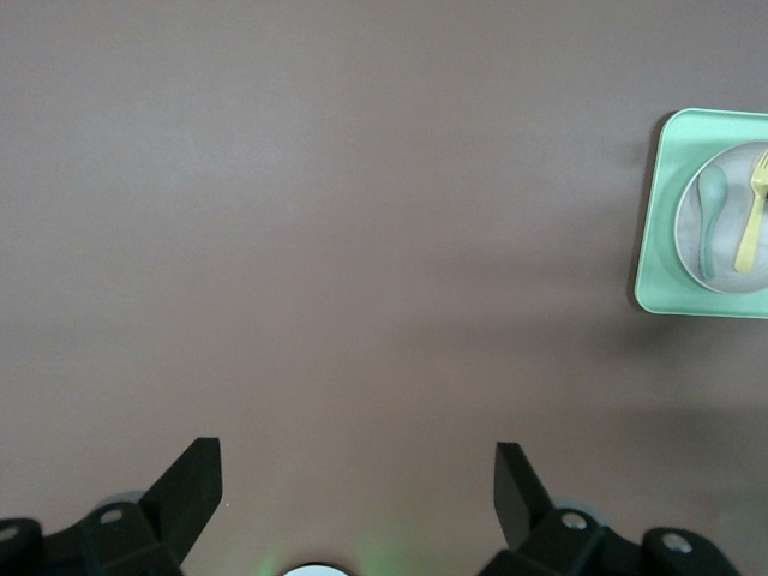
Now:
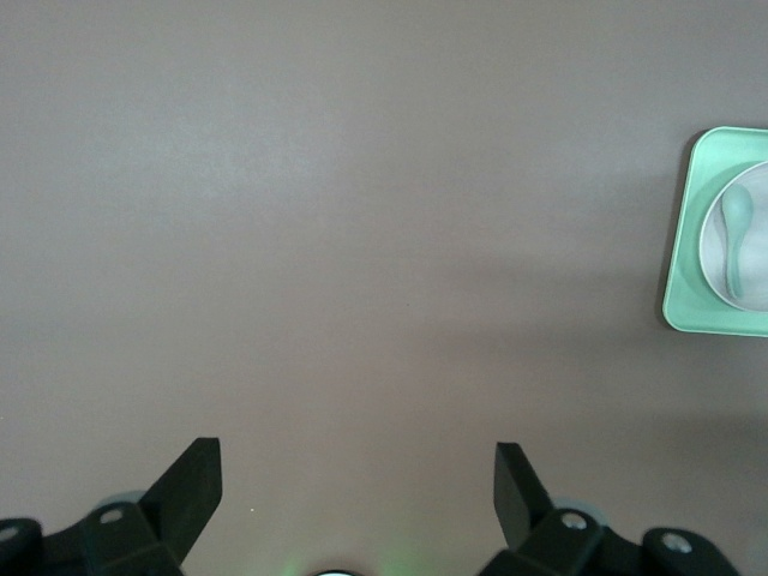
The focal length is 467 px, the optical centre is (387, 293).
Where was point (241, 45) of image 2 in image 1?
[203, 27]
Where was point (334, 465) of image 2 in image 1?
[310, 456]
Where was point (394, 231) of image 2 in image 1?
[365, 217]
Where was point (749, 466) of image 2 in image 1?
[721, 445]
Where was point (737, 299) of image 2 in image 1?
[709, 280]
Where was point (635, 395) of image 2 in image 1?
[610, 378]
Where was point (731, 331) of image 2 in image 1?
[703, 313]
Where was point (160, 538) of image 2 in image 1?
on the gripper
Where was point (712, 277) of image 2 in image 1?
[686, 259]
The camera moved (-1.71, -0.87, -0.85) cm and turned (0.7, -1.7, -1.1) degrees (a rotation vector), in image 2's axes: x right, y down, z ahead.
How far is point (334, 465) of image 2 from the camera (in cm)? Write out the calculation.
Same point in image 1: (310, 456)
Lens distortion: small
With the camera's turn undone = (310, 456) rotated by (-0.7, 1.7, 1.1) degrees = (321, 460)
Parallax in x = 321 - 334 = -13 px
Pixels from centre = 321 - 387 = -66 px
Depth = (focal length * move right - pixels from centre * move ahead) / parallax = (467 * (-1.71) - (-66) * (-0.85)) / (-13) = (-798.57 - 56.1) / (-13) = -854.67 / (-13) = 65.7 cm
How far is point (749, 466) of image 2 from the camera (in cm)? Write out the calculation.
Same point in image 1: (721, 445)
Lens distortion: small
With the camera's turn undone = (721, 445) rotated by (-0.7, 1.7, 1.1) degrees = (741, 461)
Parallax in x = 741 - 749 = -8 px, too small to triangulate
Depth by eye ~ 67.2 cm
